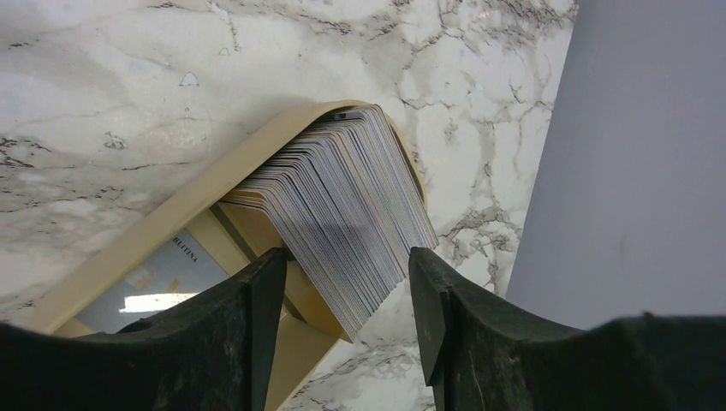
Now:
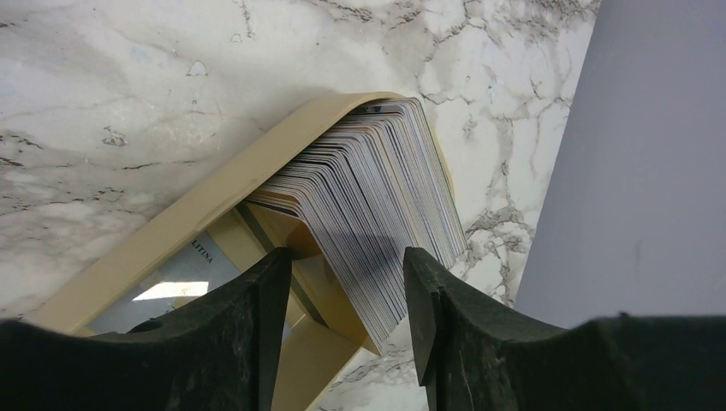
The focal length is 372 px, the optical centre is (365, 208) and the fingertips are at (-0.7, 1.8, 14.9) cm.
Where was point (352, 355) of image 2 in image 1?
[330, 348]
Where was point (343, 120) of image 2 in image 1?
[312, 126]
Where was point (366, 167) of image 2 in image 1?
[331, 169]
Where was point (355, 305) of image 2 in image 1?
[326, 299]
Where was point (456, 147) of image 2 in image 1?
[438, 150]
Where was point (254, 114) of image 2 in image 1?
[241, 119]
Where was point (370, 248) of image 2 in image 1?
[339, 246]
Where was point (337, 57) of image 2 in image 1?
[319, 67]
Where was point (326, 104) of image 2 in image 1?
[298, 112]
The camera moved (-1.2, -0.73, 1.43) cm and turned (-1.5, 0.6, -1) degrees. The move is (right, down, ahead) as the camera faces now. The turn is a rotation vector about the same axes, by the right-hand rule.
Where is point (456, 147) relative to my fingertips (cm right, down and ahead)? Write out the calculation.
Same point in image 1: (438, 150)
Lens distortion: small
Without the rotation = (438, 150) rotated by (1.5, -0.6, 1) degrees = (435, 141)
Disparity in x = 435 - 456 = -21 px
Pixels from centre = 435 - 365 = 70 px
Depth = (focal length * move right - pixels from centre * move ahead) / disparity = (372 * (-1.2) - 70 * 1.43) / (-21) = (-446.4 - 100.1) / (-21) = -546.5 / (-21) = 26.0 cm
Right of the camera = (x - centre x) * depth / focal length = (456 - 365) * 26.0 / 372 = 6.4 cm
Down from the camera = (y - centre y) * depth / focal length = (147 - 208) * 26.0 / 372 = -4.3 cm
From the fingertips = (right, down, depth) - fingertips = (6.4, -4.3, 26.0) - (-0.7, 1.8, 14.9) = (7.1, -6.1, 11.1) cm
Between the fingers? no
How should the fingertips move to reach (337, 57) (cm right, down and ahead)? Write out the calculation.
Same point in image 1: (319, 67)
Lens distortion: small
Without the rotation = (319, 67) rotated by (1.5, -0.6, 1) degrees = (317, 55)
Disparity in x = 317 - 337 = -20 px
Pixels from centre = 317 - 365 = -48 px
Depth = (focal length * move right - pixels from centre * move ahead) / disparity = (372 * (-1.2) - (-48) * 1.43) / (-20) = (-446.4 - (-68.64)) / (-20) = -377.76 / (-20) = 18.9 cm
Right of the camera = (x - centre x) * depth / focal length = (337 - 365) * 18.9 / 372 = -1.4 cm
Down from the camera = (y - centre y) * depth / focal length = (57 - 208) * 18.9 / 372 = -7.7 cm
From the fingertips = (right, down, depth) - fingertips = (-1.4, -7.7, 18.9) - (-0.7, 1.8, 14.9) = (-0.7, -9.5, 4.0) cm
Between the fingers? no
